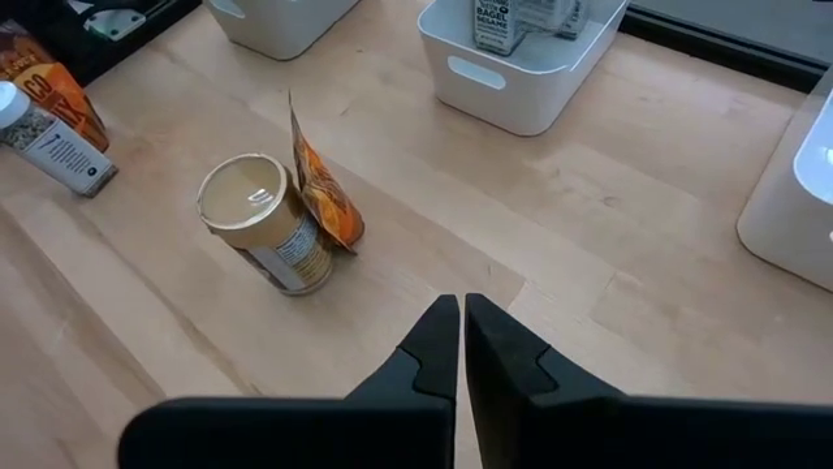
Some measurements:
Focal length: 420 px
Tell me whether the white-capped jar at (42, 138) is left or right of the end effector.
left

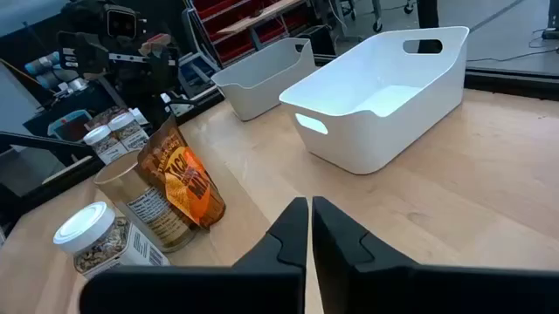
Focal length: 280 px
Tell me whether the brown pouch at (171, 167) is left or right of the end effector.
left

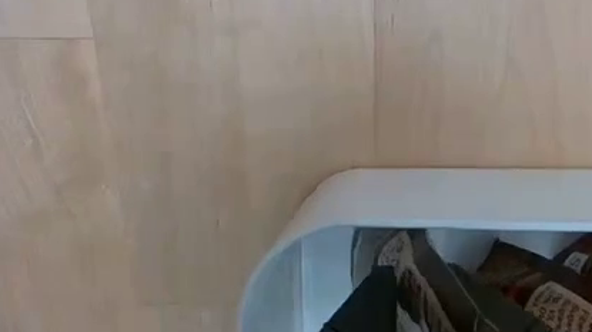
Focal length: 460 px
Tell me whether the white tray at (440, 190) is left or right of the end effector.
right

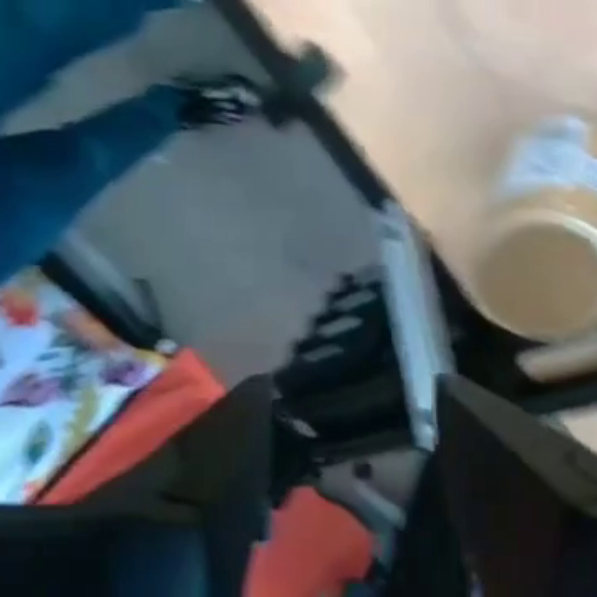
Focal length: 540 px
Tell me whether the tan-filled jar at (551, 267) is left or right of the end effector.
right

